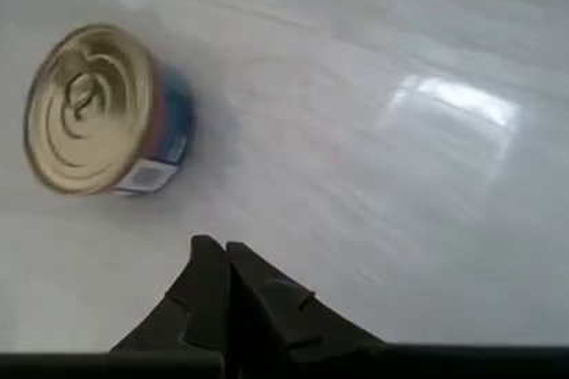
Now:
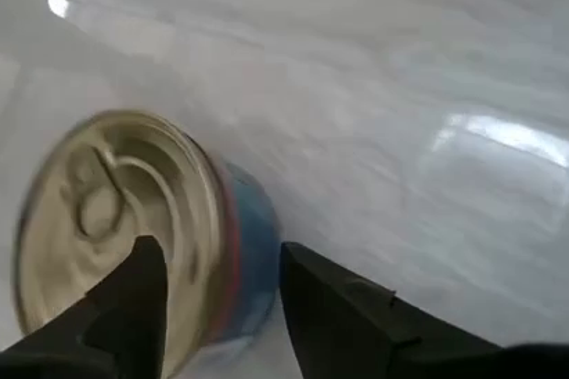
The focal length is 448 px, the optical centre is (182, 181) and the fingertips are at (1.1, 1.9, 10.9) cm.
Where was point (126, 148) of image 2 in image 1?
[100, 49]
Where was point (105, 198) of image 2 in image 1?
[86, 81]
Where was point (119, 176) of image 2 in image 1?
[95, 66]
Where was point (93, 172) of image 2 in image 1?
[78, 65]
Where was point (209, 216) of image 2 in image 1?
[145, 89]
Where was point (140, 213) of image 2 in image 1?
[107, 92]
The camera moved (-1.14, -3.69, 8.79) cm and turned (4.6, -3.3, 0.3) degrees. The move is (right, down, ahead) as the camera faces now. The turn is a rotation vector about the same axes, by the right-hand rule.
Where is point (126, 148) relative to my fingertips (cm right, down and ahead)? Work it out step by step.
In image 1: (100, 49)
Lens distortion: small
Without the rotation = (100, 49) rotated by (-4.6, 3.3, -0.3) degrees = (127, 89)
Shift in y = 89 - 148 = -59 px
Pixels from centre = 89 - 181 = -92 px
Depth = (focal length × move down - pixels from centre × move ahead) / shift = (448 × (-3.69) - (-92) × 8.79) / (-59) = (-1653.12 - (-808.68)) / (-59) = -844.44 / (-59) = 14.3 cm
Right of the camera = (x - centre x) × depth / focal length = (126 - 182) × 14.3 / 448 = -1.8 cm
Down from the camera = (y - centre y) × depth / focal length = (148 - 181) × 14.3 / 448 = -1.1 cm
Offset = (right, down, depth) - fingertips = (-1.8, -1.1, 14.3) - (1.1, 1.9, 10.9) = (-2.9, -3.0, 3.4) cm
Between the fingers? no
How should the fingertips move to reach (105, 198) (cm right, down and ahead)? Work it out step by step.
In image 1: (86, 81)
Lens distortion: small
Without the rotation = (86, 81) rotated by (-4.6, 3.3, -0.3) degrees = (113, 119)
Shift in y = 119 - 198 = -79 px
Pixels from centre = 119 - 181 = -62 px
Depth = (focal length × move down - pixels from centre × move ahead) / shift = (448 × (-3.69) - (-62) × 8.79) / (-79) = (-1653.12 - (-544.98)) / (-79) = -1108.14 / (-79) = 14.0 cm
Right of the camera = (x - centre x) × depth / focal length = (105 - 182) × 14.0 / 448 = -2.4 cm
Down from the camera = (y - centre y) × depth / focal length = (198 - 181) × 14.0 / 448 = 0.5 cm
Offset = (right, down, depth) - fingertips = (-2.4, 0.5, 14.0) - (1.1, 1.9, 10.9) = (-3.5, -1.4, 3.1) cm
Between the fingers? no
